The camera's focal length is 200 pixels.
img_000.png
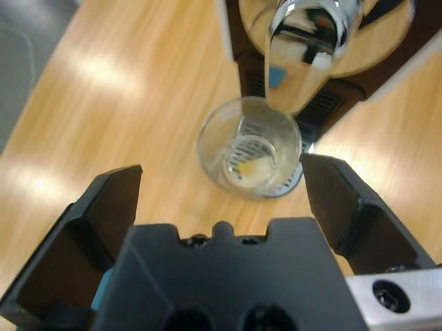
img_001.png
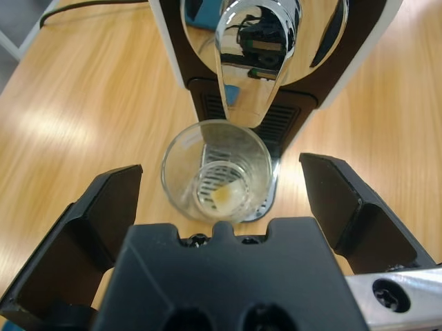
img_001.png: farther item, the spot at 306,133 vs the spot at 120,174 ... spot at 306,133
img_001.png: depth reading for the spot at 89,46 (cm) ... 30.1
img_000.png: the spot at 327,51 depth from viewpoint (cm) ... 7.4
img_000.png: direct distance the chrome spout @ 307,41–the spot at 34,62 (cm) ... 187.8
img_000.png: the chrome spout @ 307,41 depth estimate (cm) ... 7.4
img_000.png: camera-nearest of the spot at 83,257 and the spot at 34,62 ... spot at 83,257
